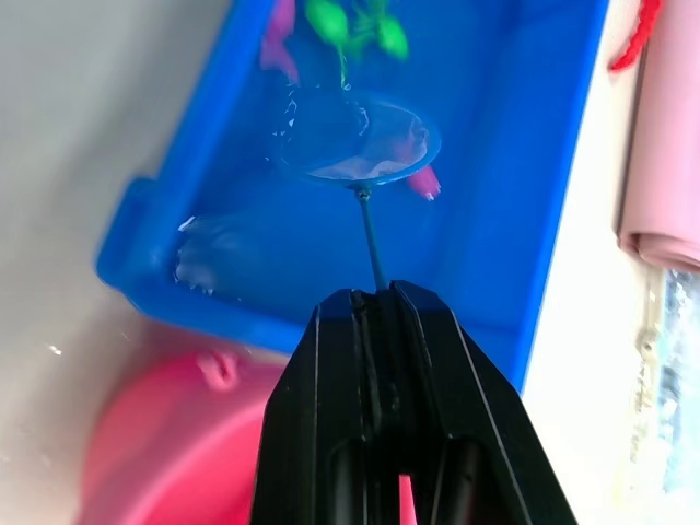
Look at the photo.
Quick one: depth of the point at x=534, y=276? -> Approximately 214 millimetres.
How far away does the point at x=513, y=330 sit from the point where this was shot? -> Approximately 212 millimetres.
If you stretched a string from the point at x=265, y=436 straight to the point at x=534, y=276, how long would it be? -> Approximately 188 millimetres.
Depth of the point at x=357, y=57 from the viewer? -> Approximately 225 millimetres.
